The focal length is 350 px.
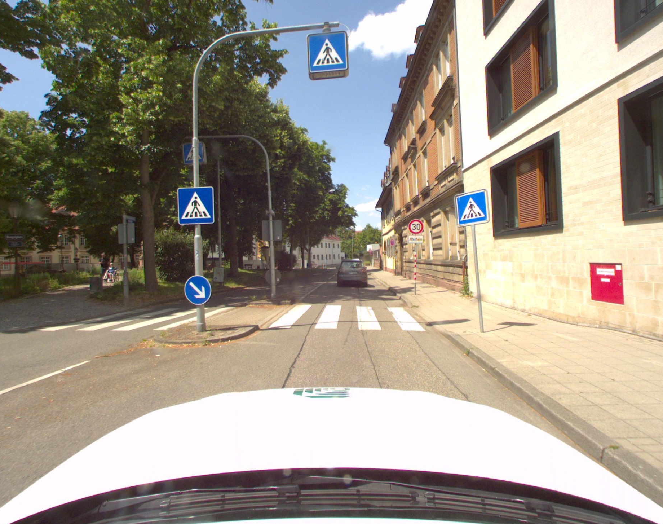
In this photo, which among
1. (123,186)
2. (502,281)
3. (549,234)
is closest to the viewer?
(549,234)

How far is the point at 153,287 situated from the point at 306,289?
7480mm

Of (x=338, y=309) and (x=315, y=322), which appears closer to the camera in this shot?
(x=315, y=322)

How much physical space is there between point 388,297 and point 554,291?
7152 millimetres

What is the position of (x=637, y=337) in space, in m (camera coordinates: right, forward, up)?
(4.98, 5.97, -1.22)

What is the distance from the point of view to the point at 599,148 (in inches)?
260

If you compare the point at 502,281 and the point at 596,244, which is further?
the point at 502,281

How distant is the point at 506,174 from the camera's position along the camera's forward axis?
1078 cm

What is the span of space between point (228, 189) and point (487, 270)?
19822 mm

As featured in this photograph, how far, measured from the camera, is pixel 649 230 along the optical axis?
5.78 m

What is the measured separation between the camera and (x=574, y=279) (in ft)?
24.3

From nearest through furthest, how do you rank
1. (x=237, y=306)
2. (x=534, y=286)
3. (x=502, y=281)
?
(x=534, y=286), (x=502, y=281), (x=237, y=306)

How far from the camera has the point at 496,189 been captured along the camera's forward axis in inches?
417

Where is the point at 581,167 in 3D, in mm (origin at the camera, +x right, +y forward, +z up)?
(4888, 7068, 1844)

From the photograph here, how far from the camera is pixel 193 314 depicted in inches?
415

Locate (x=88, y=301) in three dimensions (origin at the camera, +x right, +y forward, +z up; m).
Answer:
(-9.41, 13.11, -1.49)

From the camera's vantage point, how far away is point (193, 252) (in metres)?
21.1

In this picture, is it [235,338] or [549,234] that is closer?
[235,338]

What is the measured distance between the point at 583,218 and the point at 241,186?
20.0 meters

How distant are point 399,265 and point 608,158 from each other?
2353 cm

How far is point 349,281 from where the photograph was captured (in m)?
19.1

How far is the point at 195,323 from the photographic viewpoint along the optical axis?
29.1 feet

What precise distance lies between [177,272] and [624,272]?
20593mm
